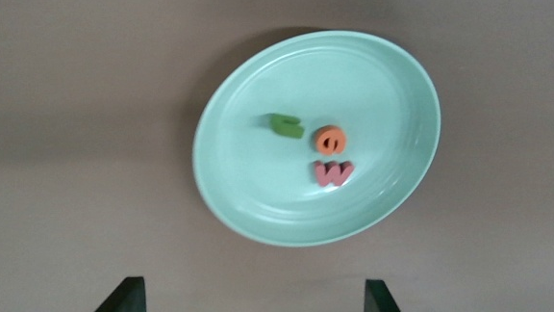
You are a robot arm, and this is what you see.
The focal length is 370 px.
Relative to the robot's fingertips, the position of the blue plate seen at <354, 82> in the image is higher.
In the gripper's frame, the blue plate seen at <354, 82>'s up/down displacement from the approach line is 3.9 inches up.
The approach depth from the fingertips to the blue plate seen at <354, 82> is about 5.2 inches.
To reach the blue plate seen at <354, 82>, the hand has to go right.
